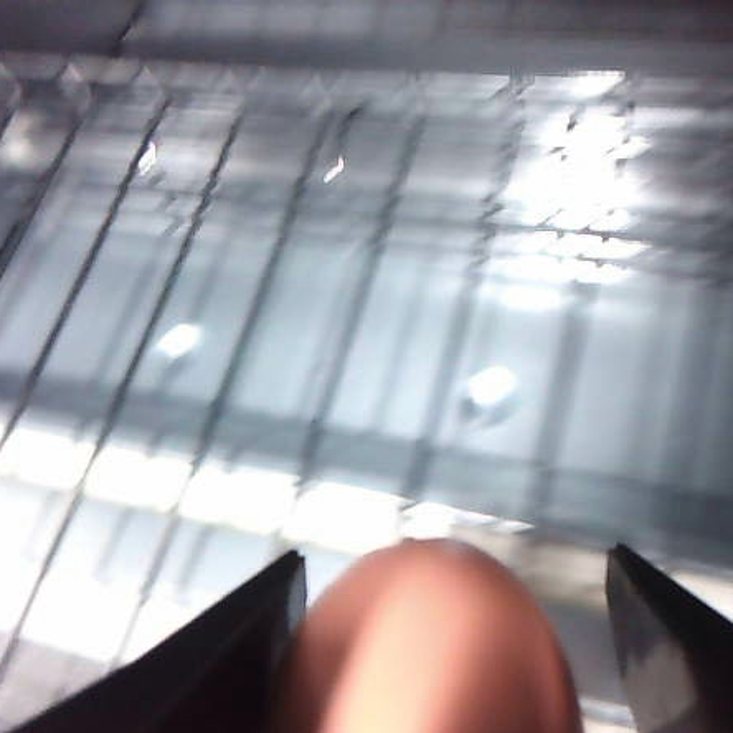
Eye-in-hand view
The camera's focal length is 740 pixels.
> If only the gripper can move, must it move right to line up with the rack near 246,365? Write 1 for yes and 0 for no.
0
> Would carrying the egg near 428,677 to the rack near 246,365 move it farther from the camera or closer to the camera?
farther
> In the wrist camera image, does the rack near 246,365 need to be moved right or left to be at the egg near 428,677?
right
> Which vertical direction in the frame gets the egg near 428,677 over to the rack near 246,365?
up
